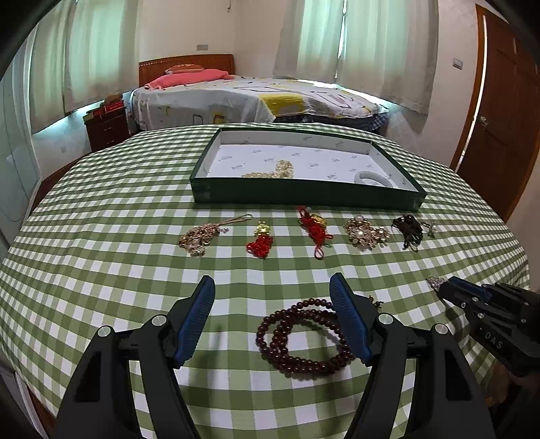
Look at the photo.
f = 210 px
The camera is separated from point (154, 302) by 143 millimeters.
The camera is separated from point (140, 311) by 135 millimeters.
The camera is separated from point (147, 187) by 267 millimeters.
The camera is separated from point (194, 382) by 102 millimeters.
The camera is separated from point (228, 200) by 243 millimeters.
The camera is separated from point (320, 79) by 1606 millimeters.
